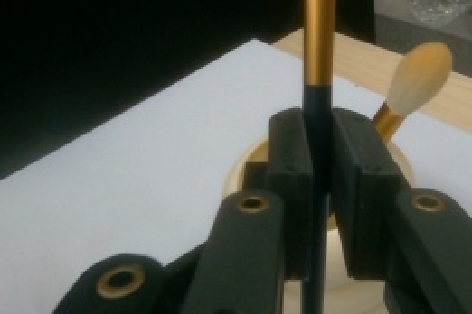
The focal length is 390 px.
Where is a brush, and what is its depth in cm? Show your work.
Location: (422, 71)
Edges: (395, 73), (424, 102)
Apparent span = sqrt((424 - 395)^2 + (102 - 73)^2) = 41 px
True span: about 1.9 cm
Distance from the camera = focal length * true span / apparent span = 390 * 1.9 / 41 = 18.1 cm
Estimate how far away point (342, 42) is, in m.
0.53
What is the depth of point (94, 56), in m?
0.66
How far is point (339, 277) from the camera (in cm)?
18.4
